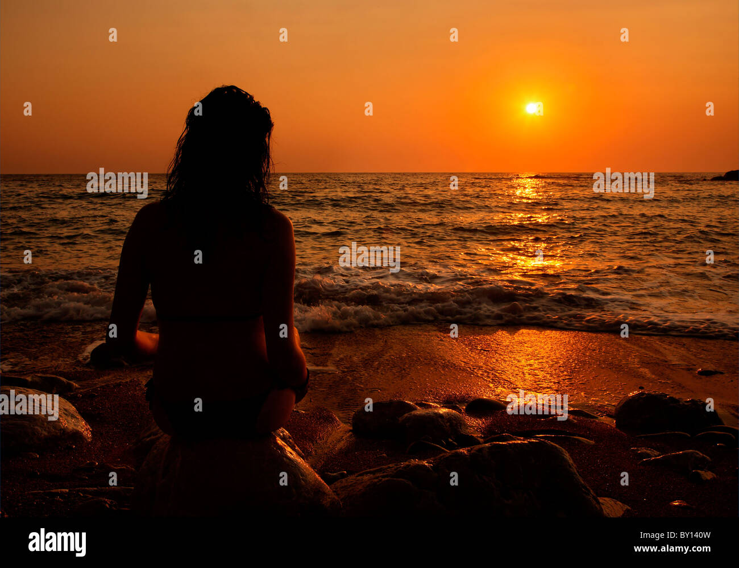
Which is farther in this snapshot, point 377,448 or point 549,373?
point 549,373

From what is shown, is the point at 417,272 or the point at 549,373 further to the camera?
the point at 417,272

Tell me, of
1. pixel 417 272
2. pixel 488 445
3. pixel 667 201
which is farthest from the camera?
pixel 667 201

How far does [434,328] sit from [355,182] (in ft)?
135

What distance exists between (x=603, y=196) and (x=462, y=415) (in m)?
31.8

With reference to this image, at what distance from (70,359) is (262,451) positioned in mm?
4697

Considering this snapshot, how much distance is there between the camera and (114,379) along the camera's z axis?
515 centimetres

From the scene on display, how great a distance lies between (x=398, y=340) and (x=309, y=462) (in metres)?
3.38

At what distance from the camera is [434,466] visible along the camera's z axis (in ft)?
8.63

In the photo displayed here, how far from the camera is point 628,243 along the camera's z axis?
1535 centimetres

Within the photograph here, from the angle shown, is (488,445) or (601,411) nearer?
(488,445)

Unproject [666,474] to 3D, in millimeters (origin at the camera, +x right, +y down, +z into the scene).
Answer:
(1934, 1238, 3334)

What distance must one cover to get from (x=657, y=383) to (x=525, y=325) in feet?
8.32

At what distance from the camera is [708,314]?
7.73 meters

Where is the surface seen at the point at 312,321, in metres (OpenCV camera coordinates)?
(-0.83, 0.55, 7.41)

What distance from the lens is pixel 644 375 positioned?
17.8ft

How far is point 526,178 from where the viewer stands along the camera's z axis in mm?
68062

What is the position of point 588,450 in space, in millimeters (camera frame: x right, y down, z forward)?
(1580, 1199, 3691)

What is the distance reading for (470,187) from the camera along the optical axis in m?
43.6

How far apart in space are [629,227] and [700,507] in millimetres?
17758

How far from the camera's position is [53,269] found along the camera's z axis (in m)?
11.2

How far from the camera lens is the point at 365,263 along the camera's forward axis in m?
12.5

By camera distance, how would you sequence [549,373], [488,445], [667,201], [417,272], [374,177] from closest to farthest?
[488,445]
[549,373]
[417,272]
[667,201]
[374,177]
